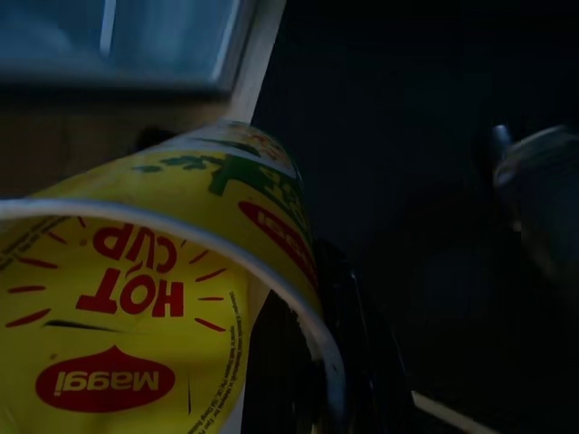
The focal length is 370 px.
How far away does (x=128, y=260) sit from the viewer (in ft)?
0.380

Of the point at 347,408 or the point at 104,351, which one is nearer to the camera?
the point at 347,408

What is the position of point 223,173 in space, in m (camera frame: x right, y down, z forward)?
(-0.015, -0.009, 0.078)

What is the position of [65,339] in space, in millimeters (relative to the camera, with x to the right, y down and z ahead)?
(-63, 34, 100)

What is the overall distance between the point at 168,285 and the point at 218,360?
30 mm

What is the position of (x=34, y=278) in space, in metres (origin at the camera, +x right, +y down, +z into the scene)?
(-0.064, 0.016, 0.091)

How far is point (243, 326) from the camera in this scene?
4.89 inches

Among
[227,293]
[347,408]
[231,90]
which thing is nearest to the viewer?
[347,408]

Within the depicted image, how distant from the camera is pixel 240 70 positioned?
1.842 ft

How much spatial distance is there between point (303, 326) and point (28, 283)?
72mm

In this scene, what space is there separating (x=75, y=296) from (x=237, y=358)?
0.052m

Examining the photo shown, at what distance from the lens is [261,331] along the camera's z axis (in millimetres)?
69

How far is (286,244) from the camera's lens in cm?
7.1

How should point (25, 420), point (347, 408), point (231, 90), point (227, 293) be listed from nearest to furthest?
point (347, 408) → point (25, 420) → point (227, 293) → point (231, 90)

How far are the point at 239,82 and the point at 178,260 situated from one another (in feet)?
1.637

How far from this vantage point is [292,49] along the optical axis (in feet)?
1.763

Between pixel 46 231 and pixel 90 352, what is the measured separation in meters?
0.040

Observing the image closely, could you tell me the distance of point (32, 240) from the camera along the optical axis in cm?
8.3

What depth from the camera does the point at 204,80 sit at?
53.8 centimetres

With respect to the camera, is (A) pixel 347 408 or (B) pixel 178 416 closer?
(A) pixel 347 408

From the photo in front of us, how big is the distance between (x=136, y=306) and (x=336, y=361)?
0.078m

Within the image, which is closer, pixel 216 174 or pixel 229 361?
pixel 216 174

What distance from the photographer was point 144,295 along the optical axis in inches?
4.64
